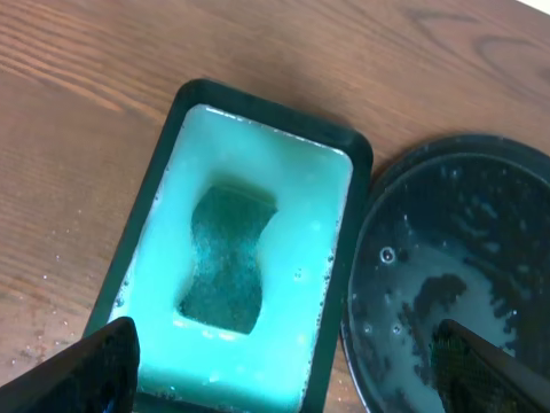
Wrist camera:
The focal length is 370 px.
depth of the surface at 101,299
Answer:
~11.4in.
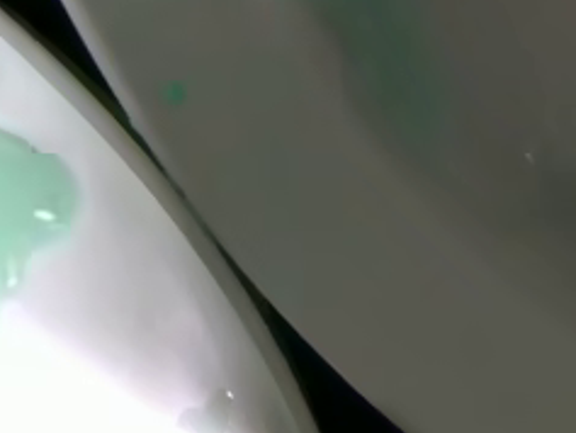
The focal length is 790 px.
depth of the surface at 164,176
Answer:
~3.6in.
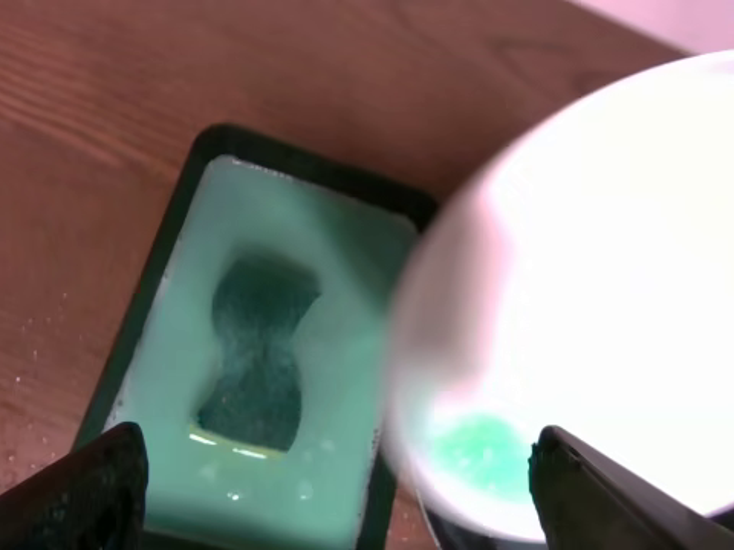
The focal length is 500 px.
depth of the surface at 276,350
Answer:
~13.2in.
